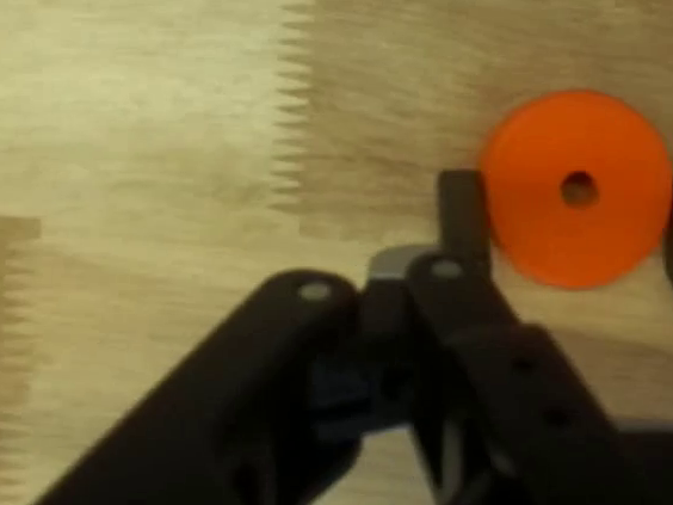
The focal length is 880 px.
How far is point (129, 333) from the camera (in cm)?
16.8
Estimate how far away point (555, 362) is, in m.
0.097
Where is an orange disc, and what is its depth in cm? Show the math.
Pixel: (575, 166)
Edge pixels: (561, 93), (600, 284)
Apparent size = sqrt((600 - 561)**2 + (284 - 93)**2) = 195 px
Physical size ~ 3.6 cm
Distance = focal length * physical size / apparent size = 880 * 3.6 / 195 = 16.2 cm
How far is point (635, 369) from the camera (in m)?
0.175
